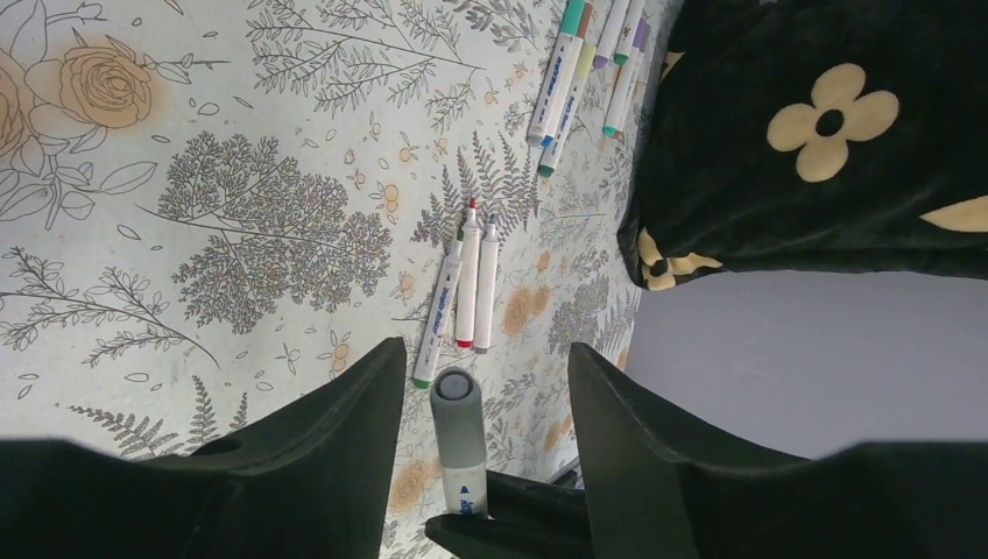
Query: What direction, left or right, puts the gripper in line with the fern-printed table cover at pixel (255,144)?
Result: Left
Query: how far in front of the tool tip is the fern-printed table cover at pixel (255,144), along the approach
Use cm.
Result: ~10.5 cm
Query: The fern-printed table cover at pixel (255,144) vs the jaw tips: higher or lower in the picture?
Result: Higher
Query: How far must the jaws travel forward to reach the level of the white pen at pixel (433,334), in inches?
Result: ~4.5 in
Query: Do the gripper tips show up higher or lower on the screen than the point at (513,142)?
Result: Lower
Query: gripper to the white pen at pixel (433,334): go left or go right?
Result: Left
